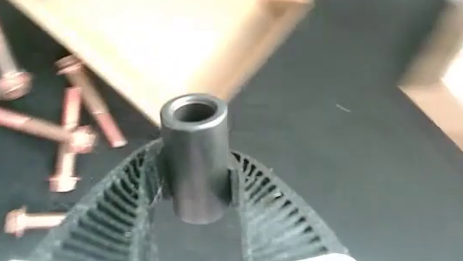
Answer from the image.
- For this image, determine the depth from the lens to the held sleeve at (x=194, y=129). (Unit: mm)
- Roughly 108 mm
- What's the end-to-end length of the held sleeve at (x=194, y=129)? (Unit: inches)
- Roughly 1.7 in
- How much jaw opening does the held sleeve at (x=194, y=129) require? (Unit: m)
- Roughly 0.019 m
